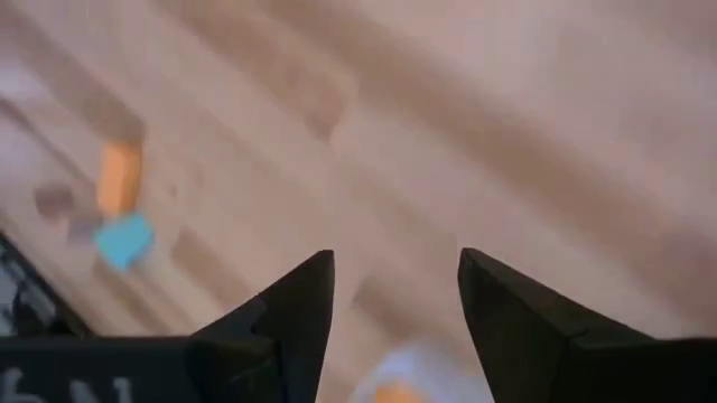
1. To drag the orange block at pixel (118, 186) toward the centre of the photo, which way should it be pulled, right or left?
Right
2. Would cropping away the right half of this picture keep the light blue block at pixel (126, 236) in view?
Yes
